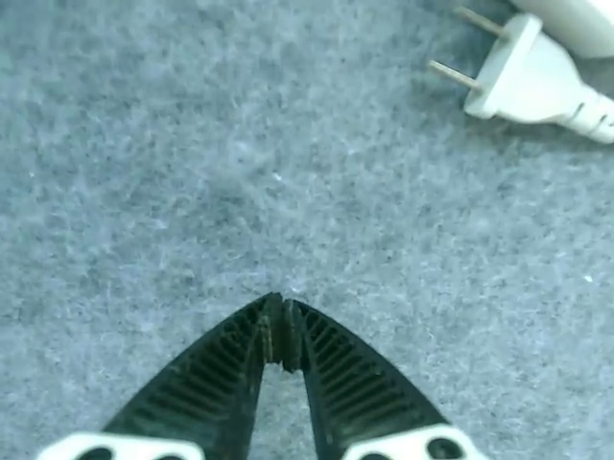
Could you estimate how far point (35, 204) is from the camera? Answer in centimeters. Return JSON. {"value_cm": 12.0}
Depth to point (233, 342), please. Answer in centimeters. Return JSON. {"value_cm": 10.2}
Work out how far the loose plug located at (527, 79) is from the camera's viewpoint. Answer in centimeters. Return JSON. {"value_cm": 10.0}
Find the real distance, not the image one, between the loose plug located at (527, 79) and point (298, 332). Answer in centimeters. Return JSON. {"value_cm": 8.1}
